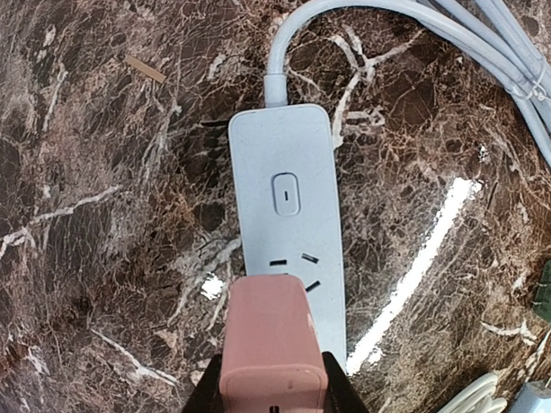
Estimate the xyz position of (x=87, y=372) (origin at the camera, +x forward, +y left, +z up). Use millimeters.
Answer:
(185, 146, -130)

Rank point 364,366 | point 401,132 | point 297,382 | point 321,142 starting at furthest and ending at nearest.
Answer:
point 364,366 → point 401,132 → point 321,142 → point 297,382

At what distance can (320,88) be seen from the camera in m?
0.150

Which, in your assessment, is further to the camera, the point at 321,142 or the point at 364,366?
the point at 364,366

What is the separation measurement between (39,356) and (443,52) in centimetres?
37.1

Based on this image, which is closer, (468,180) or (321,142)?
(321,142)

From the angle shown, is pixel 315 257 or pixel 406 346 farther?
pixel 406 346

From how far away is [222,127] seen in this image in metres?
0.155

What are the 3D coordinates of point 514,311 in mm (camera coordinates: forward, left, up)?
(163, -168, -74)

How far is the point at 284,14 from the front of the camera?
145mm

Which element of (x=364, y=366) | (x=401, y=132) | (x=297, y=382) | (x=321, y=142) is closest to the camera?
(x=297, y=382)

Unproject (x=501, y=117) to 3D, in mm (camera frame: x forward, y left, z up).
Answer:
(146, -136, 53)

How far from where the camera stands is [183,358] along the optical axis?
177mm

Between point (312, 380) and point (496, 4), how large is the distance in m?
0.177

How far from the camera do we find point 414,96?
14.8cm

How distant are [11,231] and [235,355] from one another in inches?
8.41

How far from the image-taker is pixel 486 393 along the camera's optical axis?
0.151 metres

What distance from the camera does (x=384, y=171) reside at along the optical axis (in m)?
0.155

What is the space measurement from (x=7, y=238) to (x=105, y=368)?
0.125 m

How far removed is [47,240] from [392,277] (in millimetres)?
223

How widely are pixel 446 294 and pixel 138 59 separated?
9.00 inches

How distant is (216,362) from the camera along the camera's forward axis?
8.3cm

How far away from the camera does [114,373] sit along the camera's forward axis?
18.3 cm
